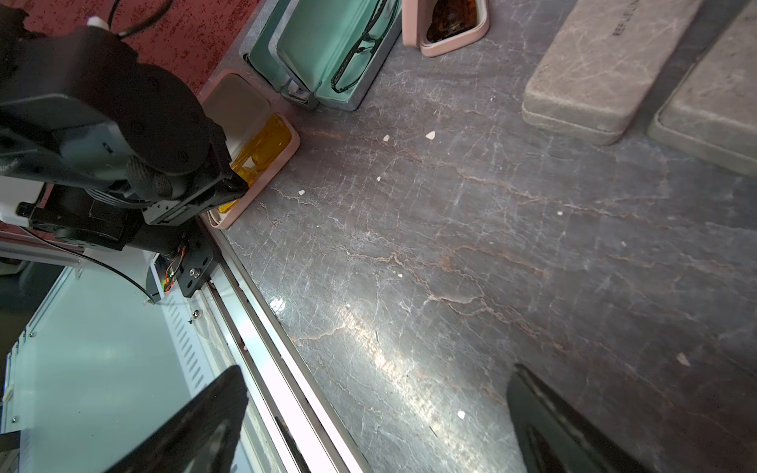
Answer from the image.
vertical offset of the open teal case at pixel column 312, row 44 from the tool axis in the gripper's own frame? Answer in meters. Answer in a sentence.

The up/down offset of the open teal case at pixel column 312, row 44 from the tool axis, in the tool frame, is 0.133 meters up.

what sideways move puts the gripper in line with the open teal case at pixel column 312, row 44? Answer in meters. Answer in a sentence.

Seen from the wrist camera, the open teal case at pixel column 312, row 44 is offset from the fingertips by 0.074 meters left.

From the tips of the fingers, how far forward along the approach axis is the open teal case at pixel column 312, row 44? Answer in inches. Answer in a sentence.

In the pointing direction, the distance still to close between the jaws and the open teal case at pixel column 312, row 44 is 12.0 inches.

